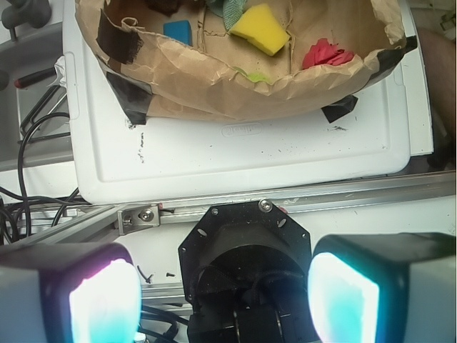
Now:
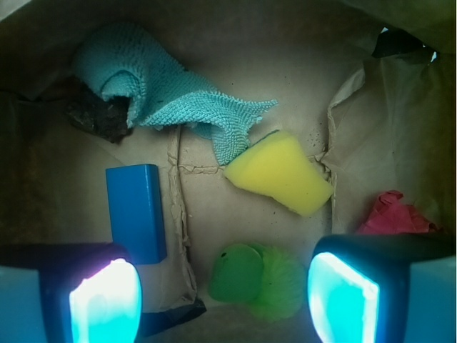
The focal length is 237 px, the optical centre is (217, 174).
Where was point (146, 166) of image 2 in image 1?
[186, 22]
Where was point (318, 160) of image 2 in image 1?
[285, 30]
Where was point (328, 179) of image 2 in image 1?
[289, 41]
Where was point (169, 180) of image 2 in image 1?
[197, 36]
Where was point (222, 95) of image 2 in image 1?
out of view
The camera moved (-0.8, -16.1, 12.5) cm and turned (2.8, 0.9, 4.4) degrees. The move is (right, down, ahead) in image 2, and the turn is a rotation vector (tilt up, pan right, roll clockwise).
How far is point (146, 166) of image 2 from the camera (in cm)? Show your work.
In image 1: (186, 22)
Lens distortion: too large to triangulate
Estimated depth ≈ 15.8 cm
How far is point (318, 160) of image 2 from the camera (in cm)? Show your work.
In image 1: (285, 30)
Lens distortion: too large to triangulate
Estimated depth ≈ 17.1 cm
